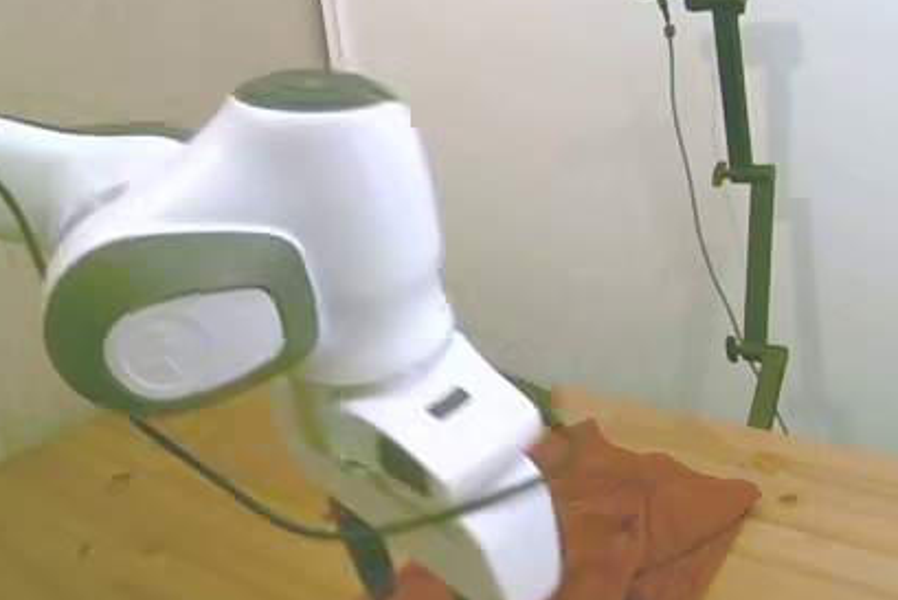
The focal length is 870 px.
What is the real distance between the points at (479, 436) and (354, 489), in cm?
13.0
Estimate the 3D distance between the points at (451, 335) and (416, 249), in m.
0.062
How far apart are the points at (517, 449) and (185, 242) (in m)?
0.183
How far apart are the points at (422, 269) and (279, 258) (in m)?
0.078
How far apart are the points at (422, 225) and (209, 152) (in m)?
0.101
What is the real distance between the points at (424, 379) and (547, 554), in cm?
10.5
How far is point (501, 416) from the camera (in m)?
0.397
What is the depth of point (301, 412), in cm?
43.3
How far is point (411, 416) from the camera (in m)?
0.394
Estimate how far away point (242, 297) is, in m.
0.353
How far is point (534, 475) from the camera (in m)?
0.408
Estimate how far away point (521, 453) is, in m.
0.409
